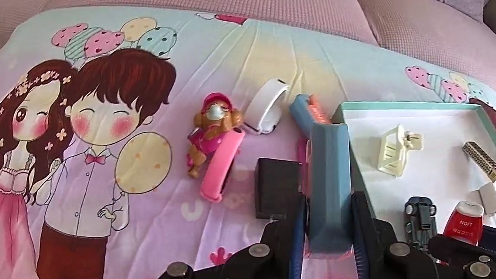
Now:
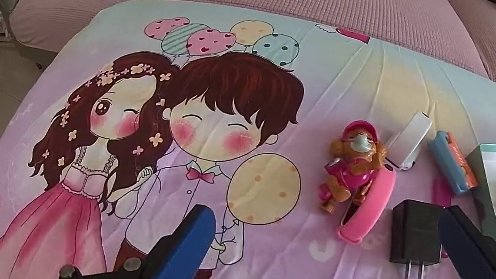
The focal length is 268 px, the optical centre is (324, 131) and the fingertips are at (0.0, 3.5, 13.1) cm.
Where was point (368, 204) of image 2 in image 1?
[215, 163]
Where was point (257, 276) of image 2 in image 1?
[140, 239]
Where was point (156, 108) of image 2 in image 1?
[60, 108]
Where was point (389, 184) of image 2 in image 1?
[234, 144]
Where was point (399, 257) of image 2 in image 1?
[258, 212]
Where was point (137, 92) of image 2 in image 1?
[46, 96]
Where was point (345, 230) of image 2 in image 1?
[204, 189]
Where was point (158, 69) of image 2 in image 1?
[61, 74]
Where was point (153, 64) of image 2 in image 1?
[57, 69]
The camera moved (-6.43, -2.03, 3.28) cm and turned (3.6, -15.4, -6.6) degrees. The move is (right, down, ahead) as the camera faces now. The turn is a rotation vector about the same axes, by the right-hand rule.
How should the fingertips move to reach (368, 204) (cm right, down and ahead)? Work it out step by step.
Same point in image 1: (215, 163)
Lens distortion: too large to triangulate
Depth by eye ≈ 17.9 cm
Right of the camera = (x − centre x) × depth ÷ focal length = (368 − 324) × 17.9 ÷ 268 = 2.9 cm
Down from the camera = (y − centre y) × depth ÷ focal length = (204 − 131) × 17.9 ÷ 268 = 4.9 cm
From the fingertips = (right, down, depth) − fingertips = (2.9, 4.9, 17.9) − (0.0, 3.5, 13.1) = (2.9, 1.4, 4.8) cm
Would the fingertips close on that exact spot? no
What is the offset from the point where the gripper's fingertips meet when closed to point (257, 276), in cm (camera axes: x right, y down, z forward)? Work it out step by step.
Same point in image 1: (140, 239)
Lens distortion: large, but it has little effect on this depth
Without the rotation = (140, 239) rotated by (-3.6, 15.4, 6.6) degrees = (218, 227)
Shift in y = 227 − 276 = -49 px
Pixels from centre = 227 − 131 = 96 px
Depth = (focal length × move down − pixels from centre × move ahead) ÷ shift = (268 × (-2.03) − 96 × 3.28) ÷ (-49) = (-544.04 − 314.88) ÷ (-49) = -858.92 ÷ (-49) = 17.5 cm
Right of the camera ≈ -5.1 cm
Down from the camera ≈ 10.9 cm
From the fingertips = (right, down, depth) − fingertips = (-5.1, 10.9, 17.5) − (0.0, 3.5, 13.1) = (-5.1, 7.4, 4.4) cm
Would the fingertips close on that exact spot? no
